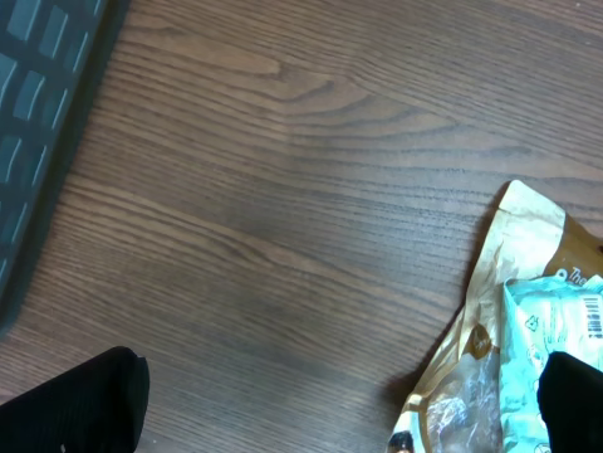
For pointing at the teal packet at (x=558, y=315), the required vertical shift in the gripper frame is down.
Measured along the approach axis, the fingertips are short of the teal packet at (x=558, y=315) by 4.7 inches.
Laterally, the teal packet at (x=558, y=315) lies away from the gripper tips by 5.2 inches to the right.
